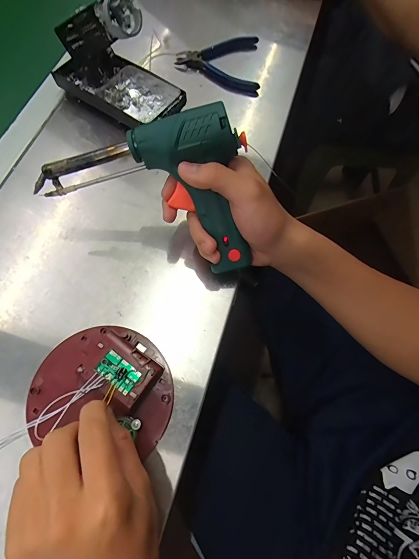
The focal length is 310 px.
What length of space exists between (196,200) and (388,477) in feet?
1.09

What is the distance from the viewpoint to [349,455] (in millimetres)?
338

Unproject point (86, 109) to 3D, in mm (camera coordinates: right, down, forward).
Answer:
(-167, -231, 418)

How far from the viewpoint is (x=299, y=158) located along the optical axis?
4.054ft

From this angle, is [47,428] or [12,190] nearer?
[47,428]

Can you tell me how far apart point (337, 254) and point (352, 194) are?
124.7 cm

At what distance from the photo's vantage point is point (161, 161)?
0.26 m

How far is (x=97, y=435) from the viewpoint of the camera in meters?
0.20

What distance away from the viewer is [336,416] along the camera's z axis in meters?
0.38

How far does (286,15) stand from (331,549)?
735 millimetres

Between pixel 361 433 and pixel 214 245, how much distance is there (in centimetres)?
28.2

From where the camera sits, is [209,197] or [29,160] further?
[29,160]

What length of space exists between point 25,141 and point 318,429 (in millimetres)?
521

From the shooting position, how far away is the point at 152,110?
1.320 ft

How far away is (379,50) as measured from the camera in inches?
25.83

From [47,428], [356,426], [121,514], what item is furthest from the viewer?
[356,426]

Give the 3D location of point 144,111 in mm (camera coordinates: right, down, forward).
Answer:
(-84, -218, 398)

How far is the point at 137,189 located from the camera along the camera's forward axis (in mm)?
356

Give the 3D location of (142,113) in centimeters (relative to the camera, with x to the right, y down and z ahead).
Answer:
(-8.6, -21.4, 39.7)

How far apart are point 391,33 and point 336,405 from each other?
63.4 cm

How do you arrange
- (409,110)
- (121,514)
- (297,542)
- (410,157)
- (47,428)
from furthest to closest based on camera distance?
(410,157) → (409,110) → (297,542) → (47,428) → (121,514)

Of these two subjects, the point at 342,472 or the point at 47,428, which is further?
the point at 342,472

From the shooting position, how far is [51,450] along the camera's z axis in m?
0.20
